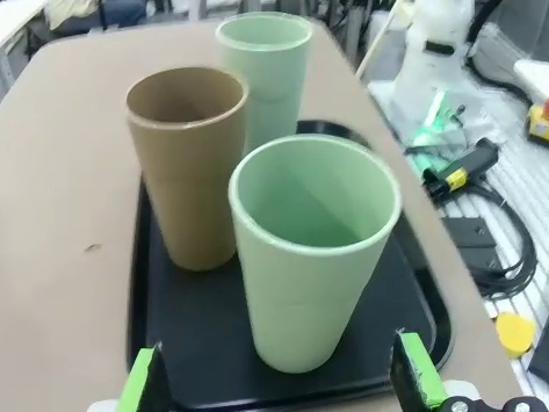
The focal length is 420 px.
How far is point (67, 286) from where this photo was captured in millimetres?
346

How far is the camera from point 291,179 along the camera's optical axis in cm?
25.3

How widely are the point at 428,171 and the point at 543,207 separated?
243 millimetres

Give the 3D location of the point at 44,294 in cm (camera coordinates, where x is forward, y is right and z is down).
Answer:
(33.7, -20.9, 7.9)

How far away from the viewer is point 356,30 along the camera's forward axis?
1792mm

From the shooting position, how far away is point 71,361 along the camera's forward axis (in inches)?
11.60

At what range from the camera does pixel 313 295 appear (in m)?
0.209

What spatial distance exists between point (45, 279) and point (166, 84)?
0.212 metres

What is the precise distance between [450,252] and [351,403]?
18.6 cm

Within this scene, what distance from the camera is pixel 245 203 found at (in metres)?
0.231

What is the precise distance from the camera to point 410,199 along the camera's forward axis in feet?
1.438

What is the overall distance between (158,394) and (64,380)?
0.722 ft

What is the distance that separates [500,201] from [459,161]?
10.1 centimetres

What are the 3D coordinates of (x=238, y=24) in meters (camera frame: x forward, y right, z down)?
(0.379, -0.035, -0.174)

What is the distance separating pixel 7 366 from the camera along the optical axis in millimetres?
283

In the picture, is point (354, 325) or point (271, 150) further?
point (354, 325)

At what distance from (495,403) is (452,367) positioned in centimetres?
4.8

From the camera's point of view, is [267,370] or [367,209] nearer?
[367,209]

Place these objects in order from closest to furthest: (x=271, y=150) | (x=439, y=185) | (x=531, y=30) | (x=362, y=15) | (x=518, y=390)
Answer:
(x=271, y=150), (x=518, y=390), (x=439, y=185), (x=362, y=15), (x=531, y=30)

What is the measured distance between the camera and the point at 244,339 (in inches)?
12.42

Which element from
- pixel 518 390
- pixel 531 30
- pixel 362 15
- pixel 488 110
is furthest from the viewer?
pixel 531 30

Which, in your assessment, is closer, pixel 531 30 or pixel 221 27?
pixel 221 27

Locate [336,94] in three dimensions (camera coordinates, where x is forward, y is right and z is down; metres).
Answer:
(0.592, 0.088, -0.162)
